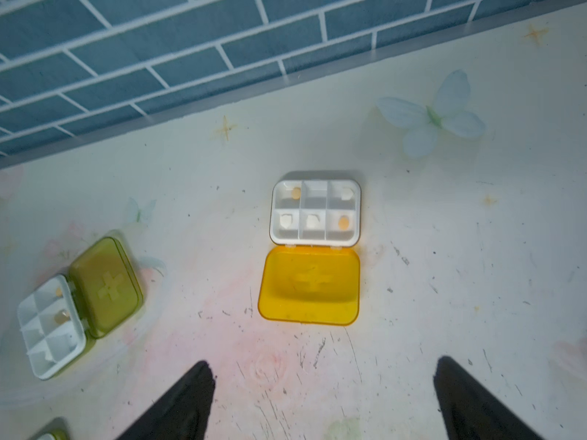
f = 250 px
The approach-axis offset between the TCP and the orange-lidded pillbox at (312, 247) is 17 centimetres.
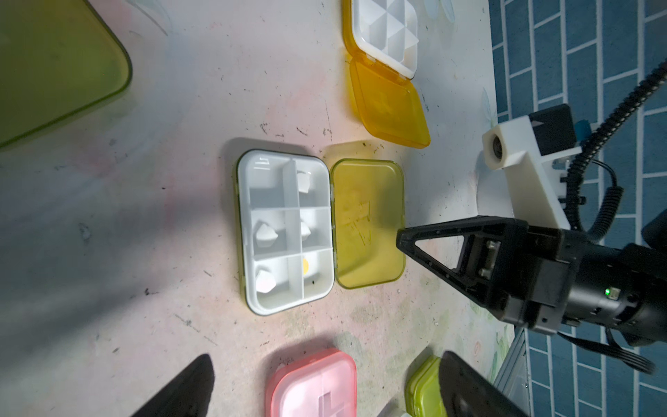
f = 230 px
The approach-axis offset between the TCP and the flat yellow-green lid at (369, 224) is 13 centimetres.
